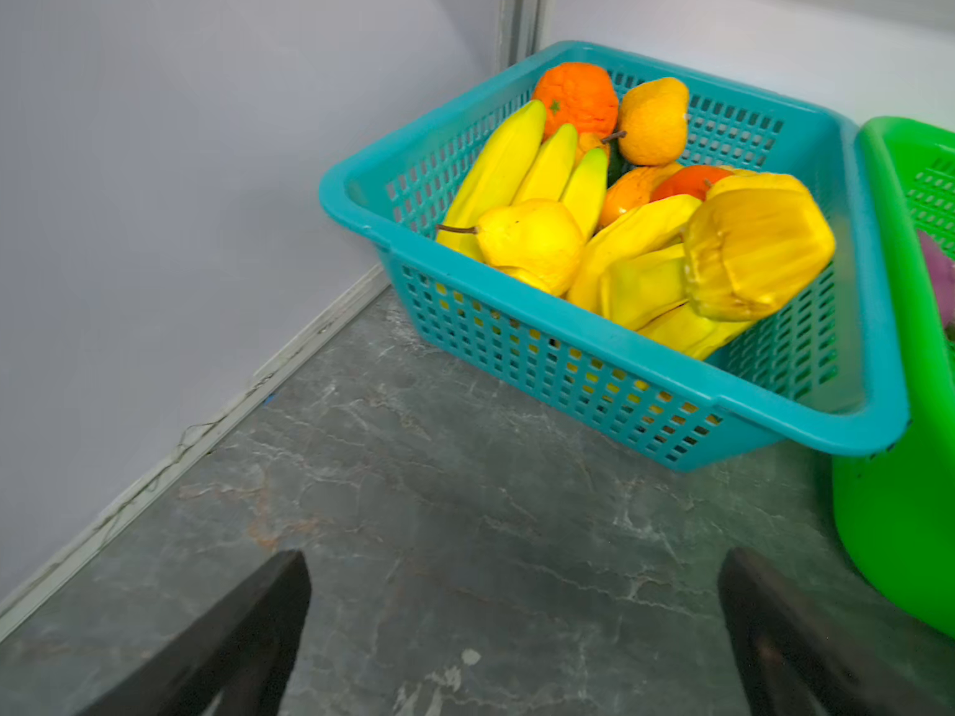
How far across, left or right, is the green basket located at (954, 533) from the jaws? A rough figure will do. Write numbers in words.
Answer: right: sixteen centimetres
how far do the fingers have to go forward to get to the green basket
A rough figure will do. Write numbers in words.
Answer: four centimetres
